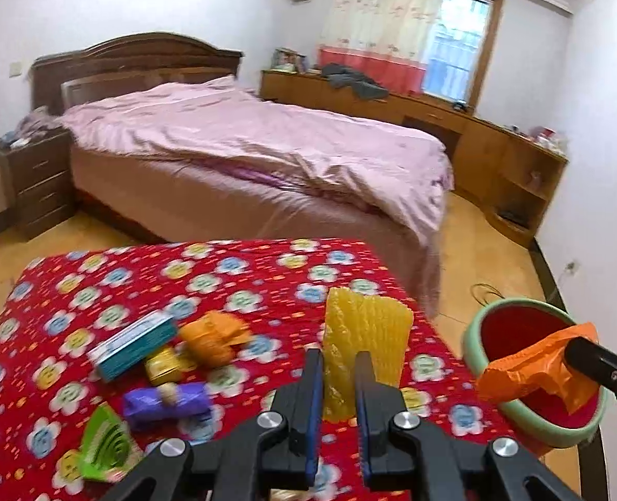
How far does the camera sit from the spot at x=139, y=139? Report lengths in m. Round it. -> 1.2
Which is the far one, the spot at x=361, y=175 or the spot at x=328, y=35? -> spot at x=328, y=35
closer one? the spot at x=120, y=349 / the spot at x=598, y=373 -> spot at x=598, y=373
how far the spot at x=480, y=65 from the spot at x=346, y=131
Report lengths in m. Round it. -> 2.2
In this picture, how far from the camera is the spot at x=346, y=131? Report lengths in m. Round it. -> 1.7
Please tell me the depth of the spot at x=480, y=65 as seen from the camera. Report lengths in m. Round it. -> 2.6
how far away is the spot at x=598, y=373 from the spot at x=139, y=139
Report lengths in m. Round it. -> 1.6
